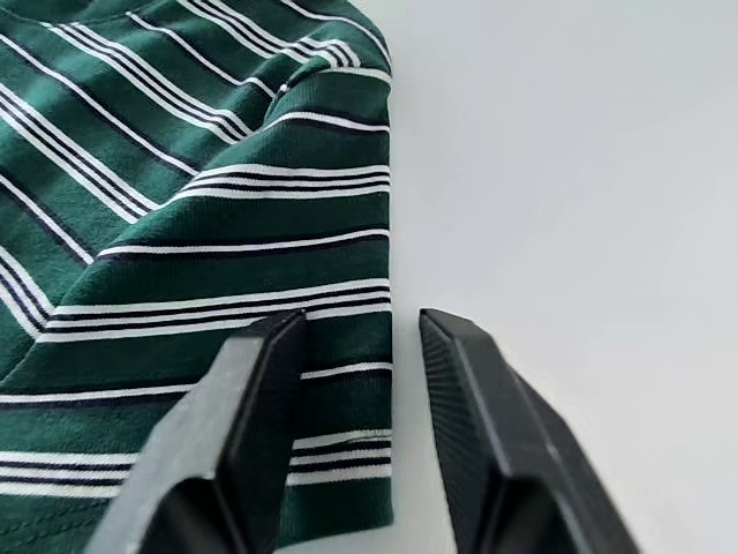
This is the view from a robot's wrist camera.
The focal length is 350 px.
1. distance from camera to the surface at column 439, row 227?
~0.117 meters
2. Need depth of the surface at column 141, row 122 from the camera.
~0.124 meters
3. How far does the camera sit from the surface at column 4, row 178?
~0.112 meters
4. what is distance of the surface at column 67, row 142 to the camera
~0.119 meters
5. how far away is the surface at column 429, row 174 from the camera in this shot
~0.124 meters
6. the camera and the surface at column 428, row 279 less than 0.05 meters apart? Write 1 for yes and 0 for no.
0
7. What's the distance from my viewpoint to the surface at column 221, row 106?
~0.127 meters
